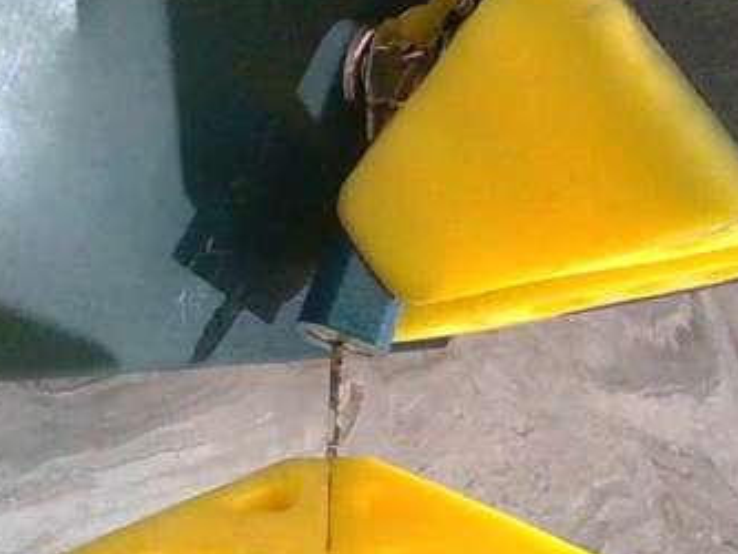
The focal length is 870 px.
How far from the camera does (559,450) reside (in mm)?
353

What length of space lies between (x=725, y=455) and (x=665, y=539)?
0.110 m

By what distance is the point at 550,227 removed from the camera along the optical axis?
8.5 cm

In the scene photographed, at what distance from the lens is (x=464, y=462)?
0.305m

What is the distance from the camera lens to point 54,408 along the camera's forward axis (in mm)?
202

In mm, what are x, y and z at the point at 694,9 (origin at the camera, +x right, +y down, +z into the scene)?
(25, -21, 68)

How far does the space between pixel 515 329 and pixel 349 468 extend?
30.1 centimetres

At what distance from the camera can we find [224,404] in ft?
0.790

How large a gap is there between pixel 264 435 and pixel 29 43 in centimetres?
18.7

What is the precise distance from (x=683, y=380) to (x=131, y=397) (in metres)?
0.345

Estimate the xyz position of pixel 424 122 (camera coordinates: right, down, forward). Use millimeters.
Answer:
(5, -15, 83)

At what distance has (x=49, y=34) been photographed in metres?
0.069

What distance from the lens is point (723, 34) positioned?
69 millimetres

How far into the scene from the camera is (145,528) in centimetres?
7.6
